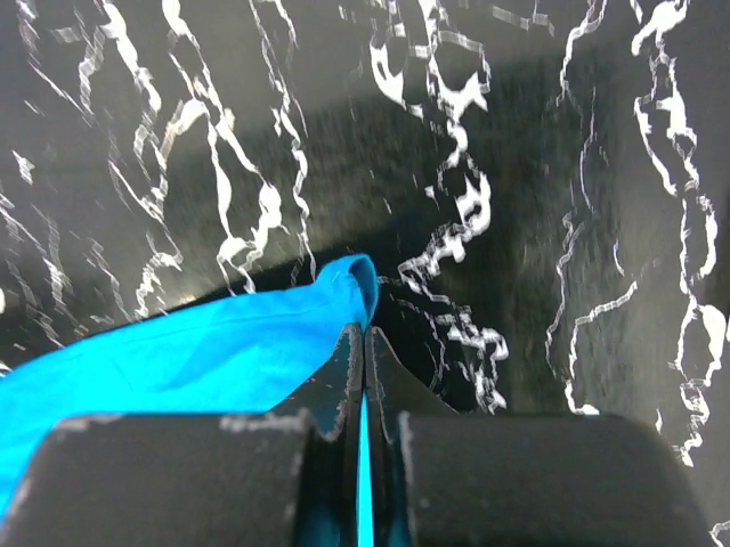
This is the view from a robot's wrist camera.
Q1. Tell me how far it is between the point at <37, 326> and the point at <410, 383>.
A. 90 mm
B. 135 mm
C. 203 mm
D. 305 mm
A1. D.

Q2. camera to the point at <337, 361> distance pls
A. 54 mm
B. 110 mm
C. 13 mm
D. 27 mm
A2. B.

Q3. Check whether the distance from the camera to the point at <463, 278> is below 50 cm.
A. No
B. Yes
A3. B.

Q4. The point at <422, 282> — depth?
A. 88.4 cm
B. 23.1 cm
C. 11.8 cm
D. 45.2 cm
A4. B.

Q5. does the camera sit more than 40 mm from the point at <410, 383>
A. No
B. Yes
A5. B.

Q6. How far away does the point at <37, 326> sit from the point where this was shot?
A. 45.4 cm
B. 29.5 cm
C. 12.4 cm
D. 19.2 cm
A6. B.

